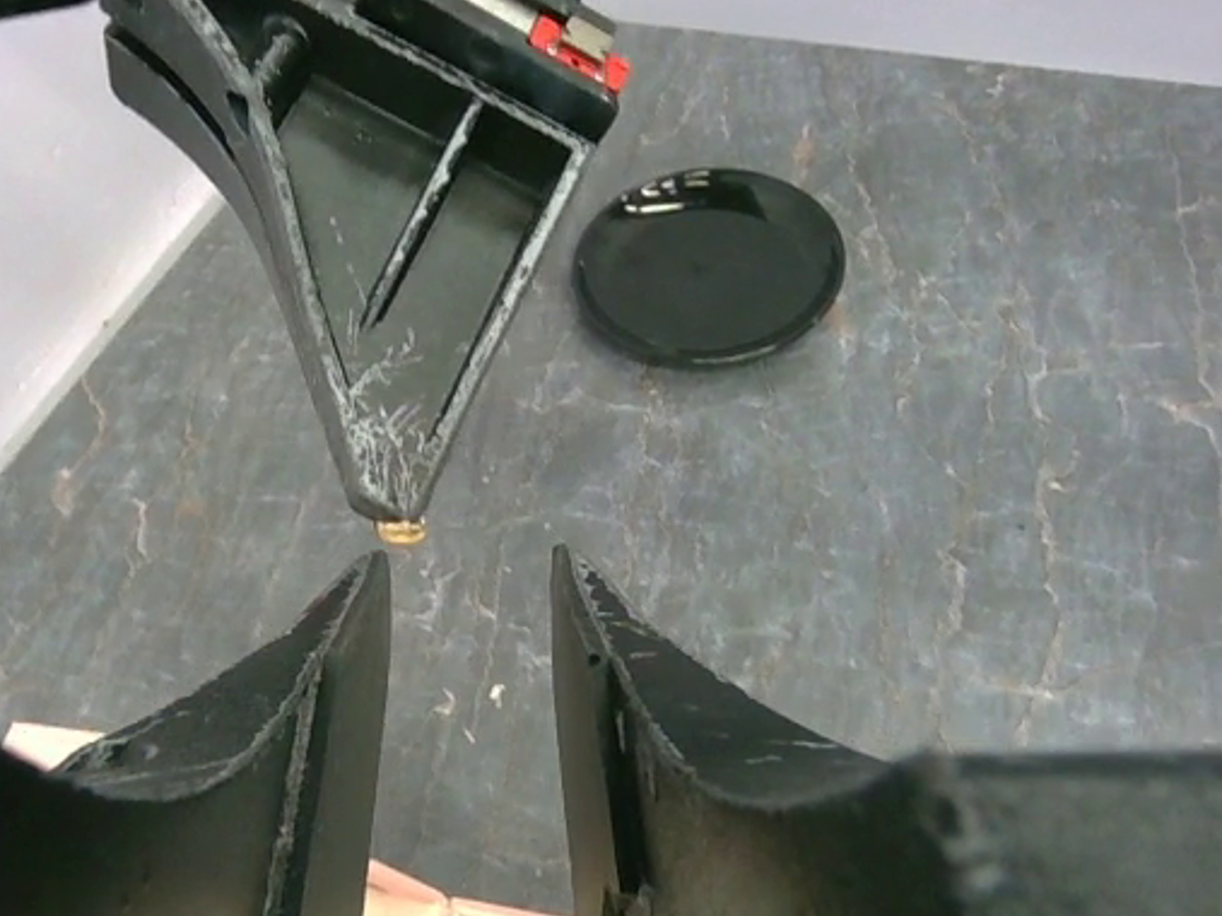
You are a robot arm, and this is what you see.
### In the frame, is the black disc to the right or to the left of the tiny round gold bead? Format: JSON
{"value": "right"}

### With respect to the tiny round gold bead, does the black disc appear down or up in the frame? Format: JSON
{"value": "up"}

### Would a 40 centimetres gap between the fingers be wide enough for the black disc? Format: JSON
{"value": true}

### The tiny round gold bead is fixed. To meet it, should the black disc go farther from the camera or closer to the camera? Reply with one of those two words. Format: JSON
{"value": "closer"}

